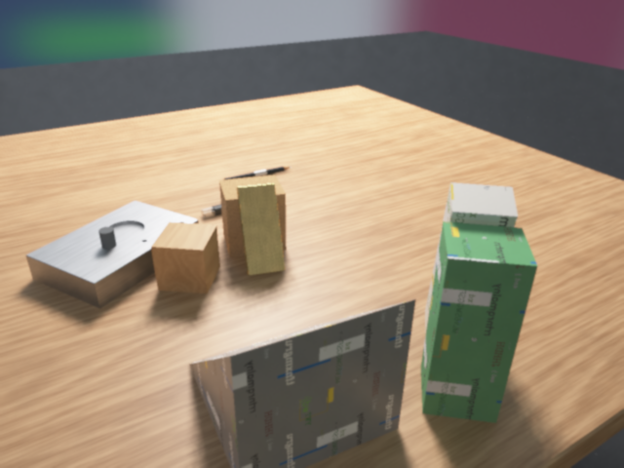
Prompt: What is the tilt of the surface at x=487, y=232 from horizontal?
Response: 0 deg

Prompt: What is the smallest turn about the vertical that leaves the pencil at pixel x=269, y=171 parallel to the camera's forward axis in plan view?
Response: 58 deg

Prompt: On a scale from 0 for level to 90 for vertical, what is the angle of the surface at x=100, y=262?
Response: 0 deg

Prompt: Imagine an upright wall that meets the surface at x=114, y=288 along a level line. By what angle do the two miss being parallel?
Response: 0 deg

